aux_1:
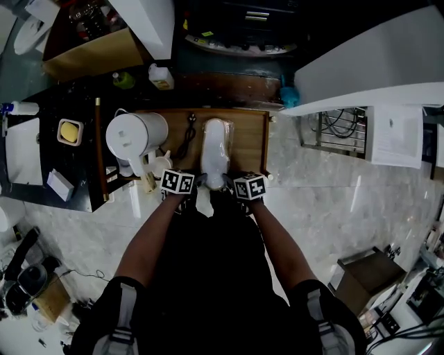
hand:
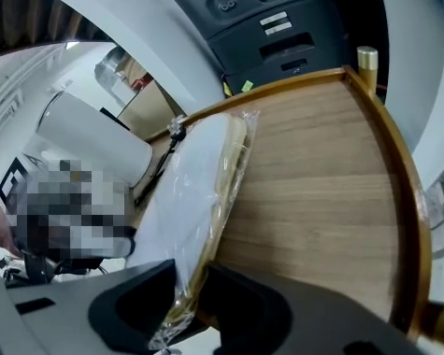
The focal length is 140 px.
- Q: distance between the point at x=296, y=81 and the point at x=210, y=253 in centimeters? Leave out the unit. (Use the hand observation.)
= 23.5
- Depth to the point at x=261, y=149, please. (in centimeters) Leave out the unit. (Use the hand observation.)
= 16.3
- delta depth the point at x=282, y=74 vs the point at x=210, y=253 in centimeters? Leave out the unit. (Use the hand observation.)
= 42.0
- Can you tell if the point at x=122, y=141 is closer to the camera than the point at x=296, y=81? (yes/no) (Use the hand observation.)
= No.
